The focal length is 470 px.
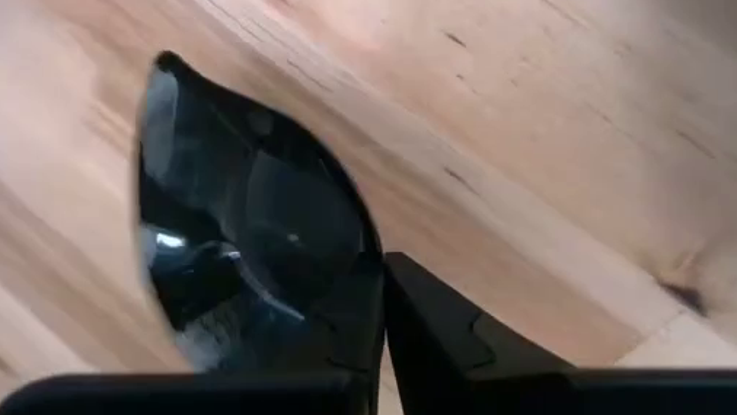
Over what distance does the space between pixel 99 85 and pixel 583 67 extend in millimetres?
149

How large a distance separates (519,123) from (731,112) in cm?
4.2

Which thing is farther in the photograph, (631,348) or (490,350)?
(631,348)

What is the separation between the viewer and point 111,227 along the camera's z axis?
0.17 meters

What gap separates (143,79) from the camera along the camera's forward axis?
14.8 centimetres

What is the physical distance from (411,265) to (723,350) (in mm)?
80

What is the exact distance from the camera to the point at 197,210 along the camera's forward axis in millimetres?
132

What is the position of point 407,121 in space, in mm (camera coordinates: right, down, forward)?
(10, -23, 124)

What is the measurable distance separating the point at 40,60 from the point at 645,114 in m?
0.19

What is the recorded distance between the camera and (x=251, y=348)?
130 millimetres

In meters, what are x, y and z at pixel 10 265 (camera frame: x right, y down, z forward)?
(-0.162, 0.026, 0.204)

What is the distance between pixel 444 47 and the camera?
0.379 feet

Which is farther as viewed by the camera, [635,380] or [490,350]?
[490,350]

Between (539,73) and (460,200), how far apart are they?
0.04 m

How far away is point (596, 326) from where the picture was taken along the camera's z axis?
12.5 centimetres

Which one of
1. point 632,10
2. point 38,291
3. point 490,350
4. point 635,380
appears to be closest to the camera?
point 635,380

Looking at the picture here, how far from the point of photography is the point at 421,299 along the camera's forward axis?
81mm

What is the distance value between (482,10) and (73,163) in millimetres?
154

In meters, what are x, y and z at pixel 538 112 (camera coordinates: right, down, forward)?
(0.040, -0.023, 0.113)

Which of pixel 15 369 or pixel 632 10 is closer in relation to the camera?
pixel 632 10

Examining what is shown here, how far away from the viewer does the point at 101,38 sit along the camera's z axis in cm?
14.9

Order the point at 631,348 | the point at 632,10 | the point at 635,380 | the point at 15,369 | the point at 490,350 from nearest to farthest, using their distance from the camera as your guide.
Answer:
the point at 635,380 < the point at 490,350 < the point at 632,10 < the point at 631,348 < the point at 15,369

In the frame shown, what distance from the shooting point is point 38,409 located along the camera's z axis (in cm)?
3.4
